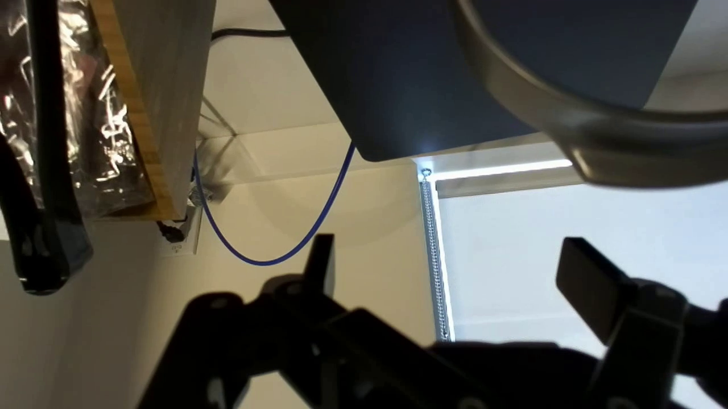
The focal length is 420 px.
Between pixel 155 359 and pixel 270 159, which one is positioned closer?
pixel 155 359

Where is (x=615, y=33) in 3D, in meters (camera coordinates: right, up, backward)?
(0.133, 0.093, -0.223)

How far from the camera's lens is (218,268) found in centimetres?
74.8

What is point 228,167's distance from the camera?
2.671ft

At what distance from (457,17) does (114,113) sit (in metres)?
0.160

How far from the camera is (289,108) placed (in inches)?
30.42

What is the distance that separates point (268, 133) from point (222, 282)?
30.4 cm

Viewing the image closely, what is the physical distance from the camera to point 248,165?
0.812 m

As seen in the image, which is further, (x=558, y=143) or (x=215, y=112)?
(x=215, y=112)

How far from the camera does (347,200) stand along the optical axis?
2.523 ft

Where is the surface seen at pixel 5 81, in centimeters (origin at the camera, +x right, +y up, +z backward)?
(-16.1, 5.6, -18.6)

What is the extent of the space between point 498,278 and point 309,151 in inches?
16.69

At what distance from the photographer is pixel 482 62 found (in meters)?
0.124

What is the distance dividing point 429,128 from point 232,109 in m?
0.575

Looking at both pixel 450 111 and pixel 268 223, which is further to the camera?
pixel 268 223

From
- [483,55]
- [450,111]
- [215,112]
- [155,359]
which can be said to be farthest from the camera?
[215,112]

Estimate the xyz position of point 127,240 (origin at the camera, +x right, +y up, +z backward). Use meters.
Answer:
(-0.454, -0.064, -0.794)

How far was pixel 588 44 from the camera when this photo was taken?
0.752 ft

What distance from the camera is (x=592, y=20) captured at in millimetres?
215

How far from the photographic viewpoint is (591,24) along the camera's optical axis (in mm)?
217

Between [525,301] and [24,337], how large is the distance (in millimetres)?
825

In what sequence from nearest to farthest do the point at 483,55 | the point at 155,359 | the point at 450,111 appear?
the point at 483,55 → the point at 450,111 → the point at 155,359

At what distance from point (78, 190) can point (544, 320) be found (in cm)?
70.3
